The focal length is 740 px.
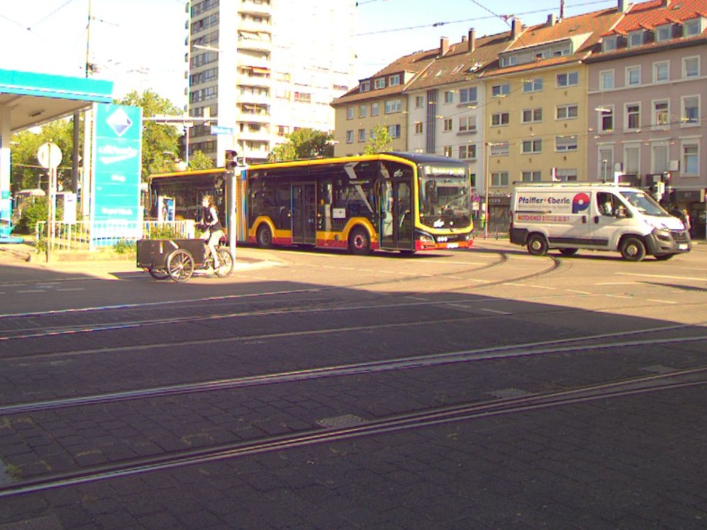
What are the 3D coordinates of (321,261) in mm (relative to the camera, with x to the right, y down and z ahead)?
(-852, -82, 18927)

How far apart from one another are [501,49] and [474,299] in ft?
218

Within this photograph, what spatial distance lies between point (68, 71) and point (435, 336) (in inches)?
712

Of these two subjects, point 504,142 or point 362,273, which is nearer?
point 362,273

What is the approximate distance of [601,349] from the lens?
7.89 metres

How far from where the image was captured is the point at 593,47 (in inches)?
2594

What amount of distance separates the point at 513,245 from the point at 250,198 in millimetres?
9835

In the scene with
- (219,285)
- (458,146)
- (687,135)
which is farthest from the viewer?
(458,146)

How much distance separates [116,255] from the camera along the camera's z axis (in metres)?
18.0

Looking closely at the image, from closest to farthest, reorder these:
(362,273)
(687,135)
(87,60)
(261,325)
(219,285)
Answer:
(261,325)
(219,285)
(362,273)
(87,60)
(687,135)

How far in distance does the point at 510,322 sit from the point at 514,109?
216 ft

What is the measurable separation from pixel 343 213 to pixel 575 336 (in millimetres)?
16843

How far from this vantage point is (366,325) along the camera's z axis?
27.9 ft

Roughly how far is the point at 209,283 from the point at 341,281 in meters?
2.33

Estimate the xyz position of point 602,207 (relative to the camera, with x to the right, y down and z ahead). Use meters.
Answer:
(7.26, -1.72, 23.83)

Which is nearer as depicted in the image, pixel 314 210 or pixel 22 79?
pixel 22 79

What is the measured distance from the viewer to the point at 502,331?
8.54 metres

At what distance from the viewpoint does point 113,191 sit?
18925 millimetres

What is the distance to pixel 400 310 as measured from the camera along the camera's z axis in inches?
390

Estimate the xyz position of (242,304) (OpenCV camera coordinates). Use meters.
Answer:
(-1.49, 0.52, 9.83)

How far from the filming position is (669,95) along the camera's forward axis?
2439 inches

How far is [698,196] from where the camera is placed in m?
57.4

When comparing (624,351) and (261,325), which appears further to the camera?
(261,325)
